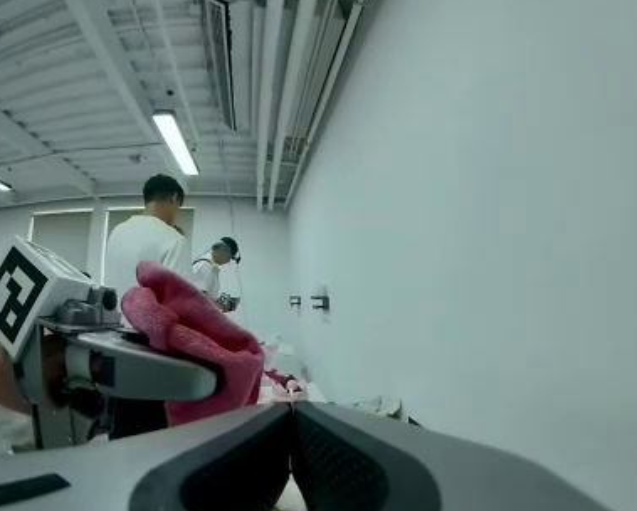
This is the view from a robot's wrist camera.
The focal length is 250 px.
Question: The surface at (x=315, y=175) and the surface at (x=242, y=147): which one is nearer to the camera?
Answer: the surface at (x=315, y=175)

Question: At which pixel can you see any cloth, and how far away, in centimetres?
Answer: (x=192, y=328), 14.8 cm

